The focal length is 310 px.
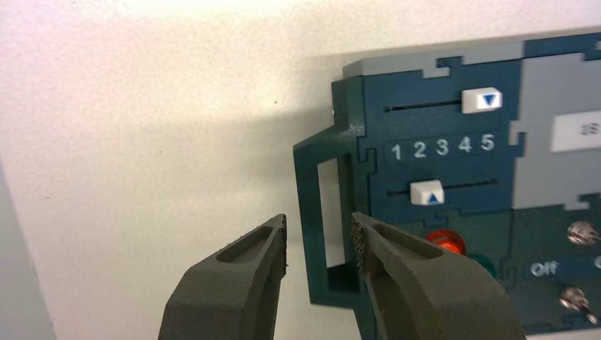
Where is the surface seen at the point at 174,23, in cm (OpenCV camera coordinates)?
(-10.7, -12.6, 26.0)

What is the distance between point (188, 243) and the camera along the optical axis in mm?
310

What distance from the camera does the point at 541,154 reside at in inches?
8.11

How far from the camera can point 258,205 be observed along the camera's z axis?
0.30 m

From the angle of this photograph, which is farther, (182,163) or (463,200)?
(182,163)

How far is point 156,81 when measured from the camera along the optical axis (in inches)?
10.68

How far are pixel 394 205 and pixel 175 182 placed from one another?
20.3cm

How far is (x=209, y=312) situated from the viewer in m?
0.07

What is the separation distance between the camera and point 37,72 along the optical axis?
10.53 inches

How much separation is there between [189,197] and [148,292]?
0.387 feet

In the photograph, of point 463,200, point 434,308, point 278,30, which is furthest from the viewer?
point 278,30

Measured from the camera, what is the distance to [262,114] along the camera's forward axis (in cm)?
28.0

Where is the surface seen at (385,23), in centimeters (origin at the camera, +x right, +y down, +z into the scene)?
(7.4, -12.7, 26.4)

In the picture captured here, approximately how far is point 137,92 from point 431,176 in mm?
255

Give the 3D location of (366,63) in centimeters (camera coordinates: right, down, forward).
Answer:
(4.1, -6.6, 18.8)

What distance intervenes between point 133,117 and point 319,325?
0.29 metres

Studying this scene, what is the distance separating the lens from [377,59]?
187 mm

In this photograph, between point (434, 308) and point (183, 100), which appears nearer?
point (434, 308)

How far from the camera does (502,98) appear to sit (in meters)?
0.20

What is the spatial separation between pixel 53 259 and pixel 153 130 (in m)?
0.18

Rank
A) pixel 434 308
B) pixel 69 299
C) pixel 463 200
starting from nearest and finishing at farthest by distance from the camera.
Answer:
pixel 434 308 → pixel 463 200 → pixel 69 299

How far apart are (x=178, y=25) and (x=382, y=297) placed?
263mm

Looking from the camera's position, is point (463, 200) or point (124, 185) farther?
point (124, 185)
